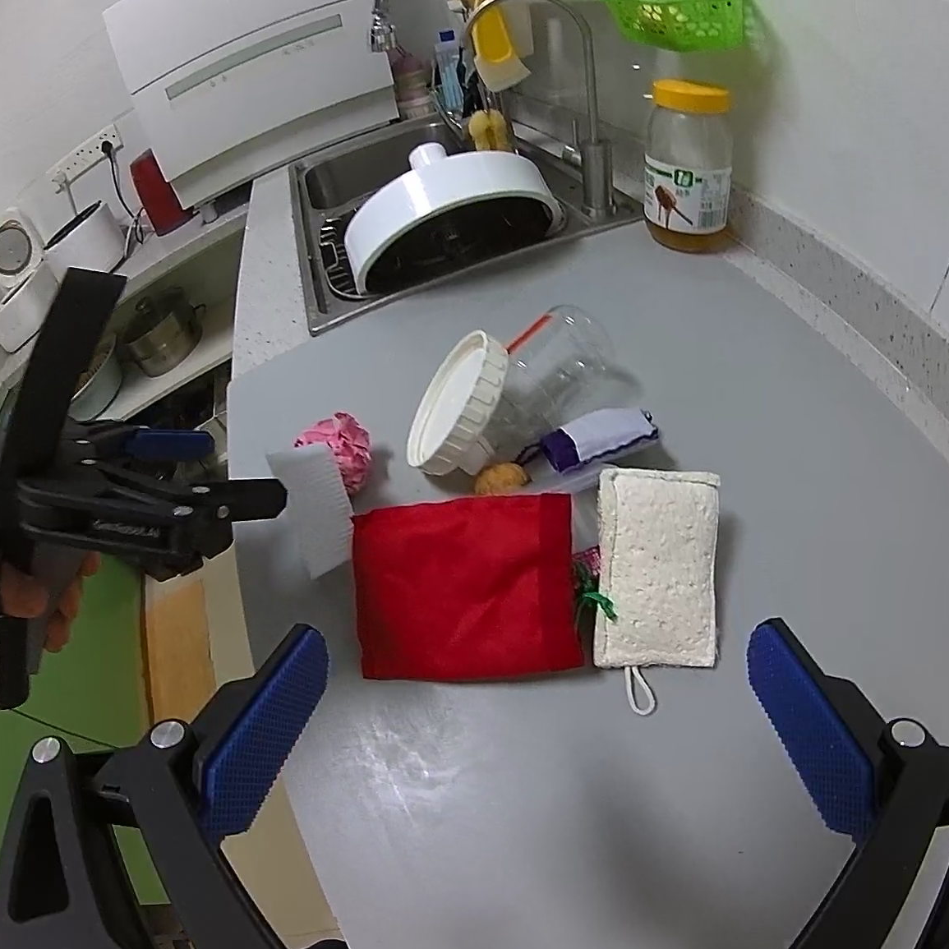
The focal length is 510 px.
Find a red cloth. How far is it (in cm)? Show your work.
Pixel: (462, 586)
Endpoints: (459, 498), (472, 680)
Size in the image = √((472 - 459)² + (680 - 498)²) = 182 px
Actual size ≈ 9.5 cm
Depth = focal length · actual size / size in the image = 510 · 9.5 / 182 = 26.6 cm
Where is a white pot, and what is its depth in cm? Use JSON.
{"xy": [440, 181], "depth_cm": 37.6}
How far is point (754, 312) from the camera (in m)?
0.404
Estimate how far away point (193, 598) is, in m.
1.233
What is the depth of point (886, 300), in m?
0.328
